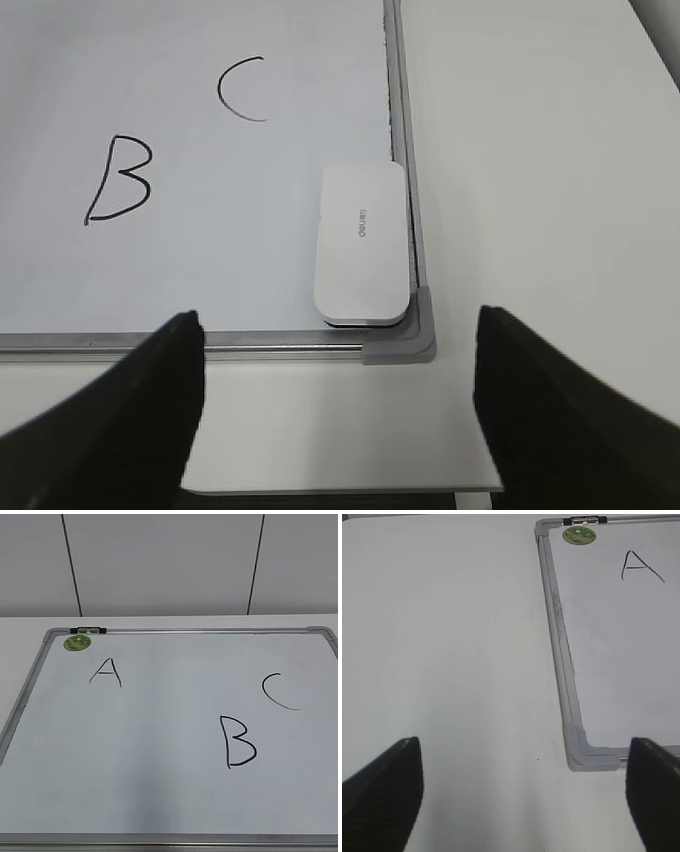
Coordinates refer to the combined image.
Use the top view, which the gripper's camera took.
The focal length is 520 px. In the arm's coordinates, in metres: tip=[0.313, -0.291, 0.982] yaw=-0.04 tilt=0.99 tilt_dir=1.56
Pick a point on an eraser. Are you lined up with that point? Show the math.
Eraser: at (364, 243)
Going straight down, the gripper lands at: (344, 474)
Error right in the picture ~ 0.015 m
Error up in the picture ~ 0.136 m
Picture right, in the arm's axes = (cos(yaw), sin(yaw)) = (cos(-0.04), sin(-0.04)) = (0.999, -0.040)
Picture up, in the arm's axes = (-sin(yaw), cos(yaw)) = (0.040, 0.999)
Move = error right * picture right + error up * picture up = 0.015 * (0.999, -0.040) + 0.136 * (0.040, 0.999) = (0.020, 0.135) m
Target = tip + move = (0.313, -0.291) + (0.020, 0.135) = (0.333, -0.156) m
Length of the move = sqrt(0.020**2 + 0.135**2) = 0.136 m
Lined up (within 0.02 m)? 0.136 >= 0.02, so no
